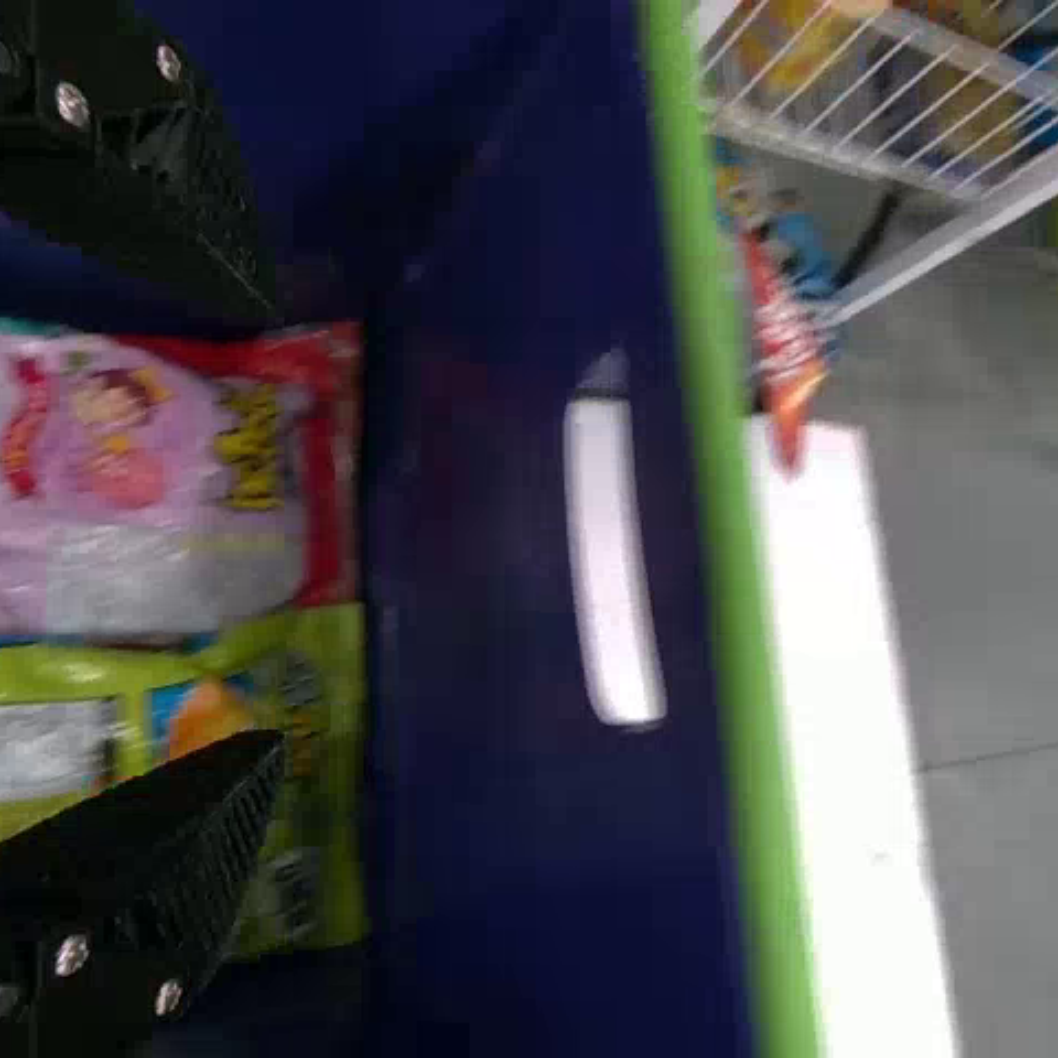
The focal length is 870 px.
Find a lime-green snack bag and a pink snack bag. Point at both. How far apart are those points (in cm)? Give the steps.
Lime-green snack bag: at (16, 728), depth ≈ 32.5 cm
Pink snack bag: at (104, 490), depth ≈ 36.8 cm
Gap in the image plane ≈ 9.2 cm
Depth gap = 36.8 − 32.5 = 4.3 cm
Distance = √(gap in the image plane² + depth gap²) = √(9.2² + 4.3²) = 10.2 cm
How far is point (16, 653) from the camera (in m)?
0.335
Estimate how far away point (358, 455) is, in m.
0.447
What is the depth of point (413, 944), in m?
0.378
